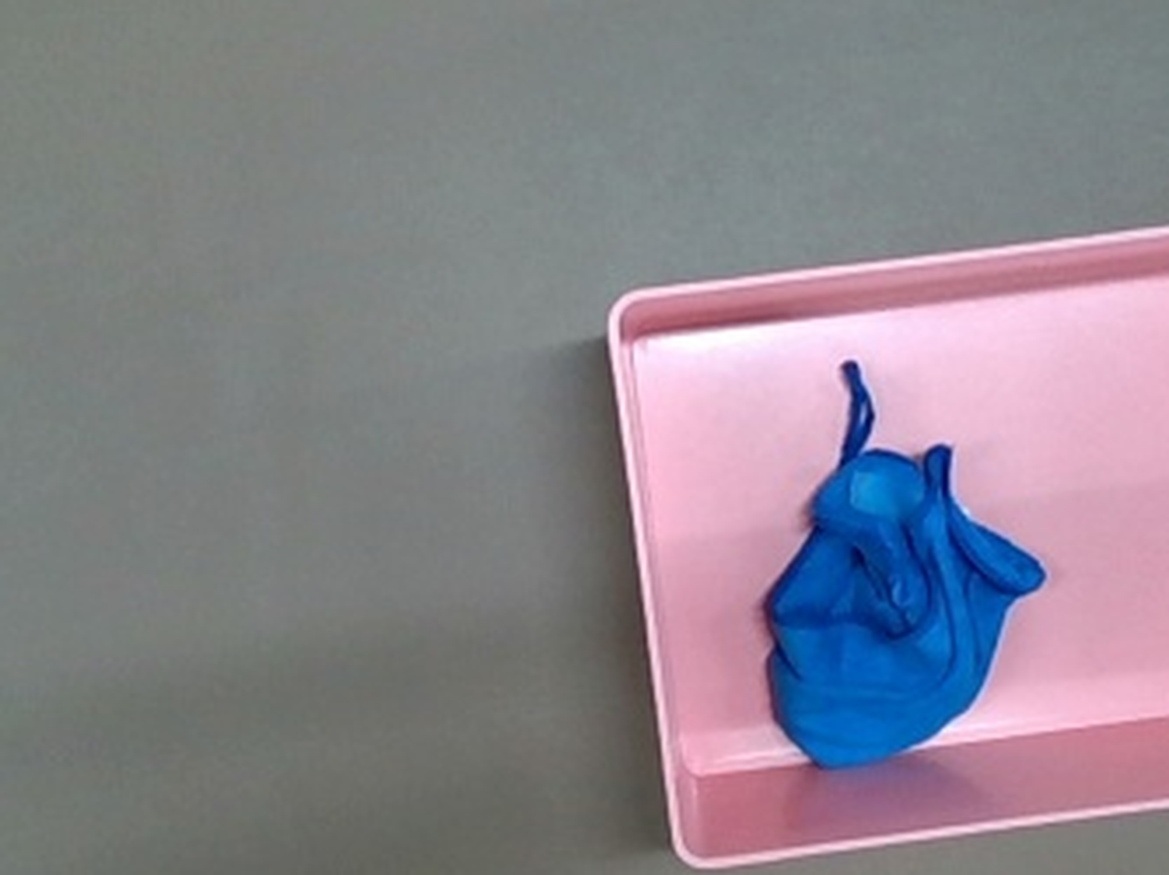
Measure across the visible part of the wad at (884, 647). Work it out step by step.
Physical size ≈ 15.5 cm
Endpoints: (845, 766), (951, 451)
Size in pixels = sqrt((951 - 845)^2 + (766 - 451)^2) = 332 px
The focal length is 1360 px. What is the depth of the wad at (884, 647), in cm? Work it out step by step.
Distance from the camera = focal length * physical size / size in pixels = 1360 * 15.5 / 332 = 63.5 cm
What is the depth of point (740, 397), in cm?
63.9
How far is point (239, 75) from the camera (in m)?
0.624
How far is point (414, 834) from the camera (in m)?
0.668
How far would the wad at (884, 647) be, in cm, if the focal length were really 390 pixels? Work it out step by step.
Distance from the camera = focal length * physical size / size in pixels = 390 * 15.5 / 332 = 18.2 cm
